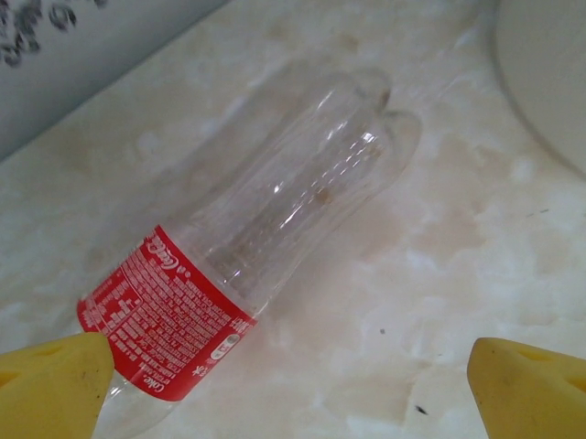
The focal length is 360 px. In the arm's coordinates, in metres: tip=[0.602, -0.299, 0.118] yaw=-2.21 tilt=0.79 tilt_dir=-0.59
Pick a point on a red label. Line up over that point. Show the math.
Red label: pixel (169, 325)
Spot straight below the gripper: (299, 350)
Offset right in the image ≈ -0.045 m
Offset up in the image ≈ 0.009 m
Image right, in the arm's axes = (cos(yaw), sin(yaw)) = (cos(-2.21), sin(-2.21)) = (-0.597, -0.803)
Image up, in the arm's axes = (-sin(yaw), cos(yaw)) = (0.803, -0.597)
Move = offset right · image right + offset up · image up = -0.045 · (-0.597, -0.803) + 0.009 · (0.803, -0.597) = (0.034, 0.031) m
New position = tip + move = (0.602, -0.299) + (0.034, 0.031) = (0.636, -0.268) m
Distance to move = √(0.034² + 0.031²) = 0.046 m
Lined up before moving (within 0.02 m)? 0.046 ≥ 0.02, so no
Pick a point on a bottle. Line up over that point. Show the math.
Bottle: pixel (196, 283)
Spot straight below the gripper: (299, 350)
Offset right in the image ≈ -0.036 m
Offset up in the image ≈ 0.023 m
Image right, in the arm's axes = (cos(yaw), sin(yaw)) = (cos(-2.21), sin(-2.21)) = (-0.597, -0.803)
Image up, in the arm's axes = (-sin(yaw), cos(yaw)) = (0.803, -0.597)
Move = offset right · image right + offset up · image up = -0.036 · (-0.597, -0.803) + 0.023 · (0.803, -0.597) = (0.040, 0.015) m
New position = tip + move = (0.602, -0.299) + (0.040, 0.015) = (0.642, -0.284) m
Distance to move = √(0.040² + 0.015²) = 0.043 m
Lined up before moving (within 0.02 m)? 0.043 ≥ 0.02, so no
